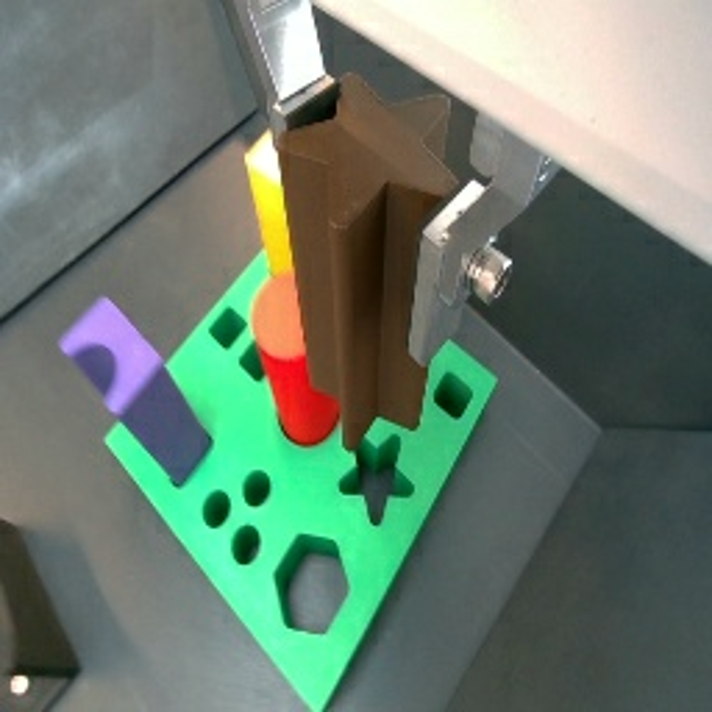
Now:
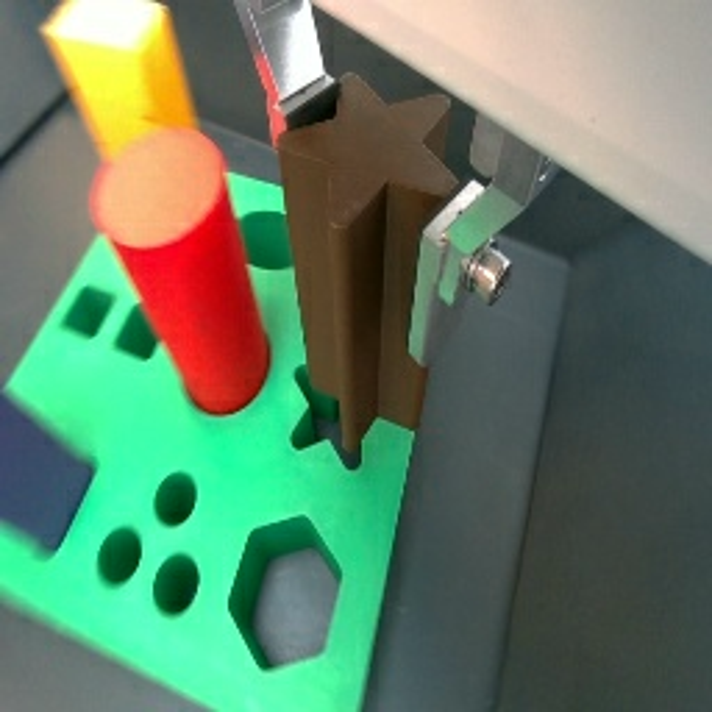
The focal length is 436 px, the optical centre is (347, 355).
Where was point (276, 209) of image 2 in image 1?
hidden
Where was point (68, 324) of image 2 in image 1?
[213, 332]
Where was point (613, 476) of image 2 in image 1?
[564, 622]
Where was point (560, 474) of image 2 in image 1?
[530, 598]
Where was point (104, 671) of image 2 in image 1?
[189, 571]
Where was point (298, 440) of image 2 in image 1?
[343, 487]
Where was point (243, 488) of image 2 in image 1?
[300, 502]
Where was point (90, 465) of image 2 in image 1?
[210, 437]
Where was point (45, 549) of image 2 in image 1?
[174, 483]
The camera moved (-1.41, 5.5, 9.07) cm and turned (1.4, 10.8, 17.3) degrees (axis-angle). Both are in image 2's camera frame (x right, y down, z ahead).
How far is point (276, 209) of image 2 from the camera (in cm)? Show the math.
Match in image 1: hidden, so can't triangulate
Estimated depth ≈ 29.9 cm
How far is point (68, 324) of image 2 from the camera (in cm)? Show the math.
Match in image 1: (213, 332)
Lens distortion: small
Corrected for the turn = (213, 332) rotated by (-1.4, -10.8, -17.3) degrees = (118, 398)
Shift in y = 398 - 324 = 74 px
Pixels from centre = 398 - 355 = 43 px
Depth = (focal length × move down - pixels from centre × move ahead) / shift = (436 × 5.5 - 43 × 9.07) / 74 = (2398 - 390.01) / 74 = 2007.99 / 74 = 27.1 cm
